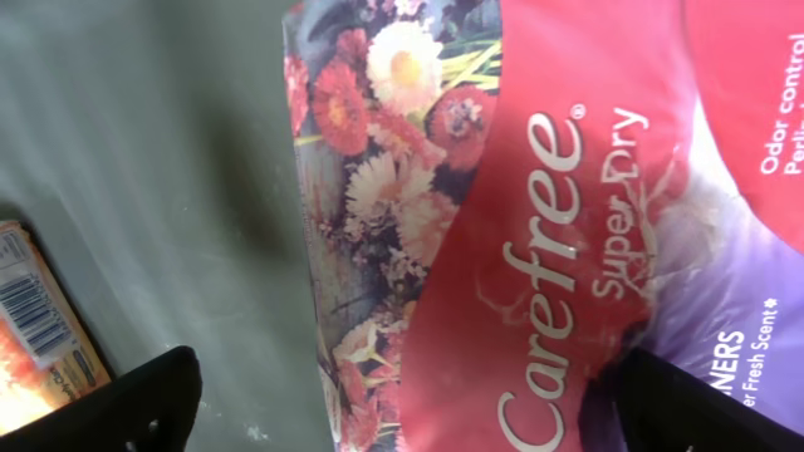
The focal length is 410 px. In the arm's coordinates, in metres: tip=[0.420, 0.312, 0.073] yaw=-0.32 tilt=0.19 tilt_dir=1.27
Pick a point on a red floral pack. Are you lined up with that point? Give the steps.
Red floral pack: pixel (493, 113)
Where the gripper would land: (400, 371)
Offset right in the image ~ 0.017 m
Offset up in the image ~ 0.058 m
Image right, in the arm's axes = (cos(yaw), sin(yaw)) = (cos(-0.32), sin(-0.32)) = (0.949, -0.315)
Image up, in the arm's axes = (-sin(yaw), cos(yaw)) = (0.315, 0.949)
Move = offset right * image right + offset up * image up = 0.017 * (0.949, -0.315) + 0.058 * (0.315, 0.949) = (0.034, 0.050) m
Goal = tip + move = (0.420, 0.312) + (0.034, 0.050) = (0.454, 0.362) m
Distance to move = sqrt(0.034**2 + 0.050**2) = 0.060 m
Lined up (within 0.02 m)? 0.060 >= 0.02, so no
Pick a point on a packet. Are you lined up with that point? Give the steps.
Packet: pixel (52, 368)
Where the gripper would land: (400, 371)
Offset right in the image ~ -0.120 m
Offset up in the image ~ -0.026 m
Image right, in the arm's axes = (cos(yaw), sin(yaw)) = (cos(-0.32), sin(-0.32)) = (0.949, -0.315)
Image up, in the arm's axes = (-sin(yaw), cos(yaw)) = (0.315, 0.949)
Move = offset right * image right + offset up * image up = -0.120 * (0.949, -0.315) + (-0.026) * (0.315, 0.949) = (-0.122, 0.013) m
Goal = tip + move = (0.420, 0.312) + (-0.122, 0.013) = (0.298, 0.325) m
Distance to move = sqrt((-0.122)**2 + 0.013**2) = 0.123 m
Lined up (within 0.02 m)? 0.123 >= 0.02, so no
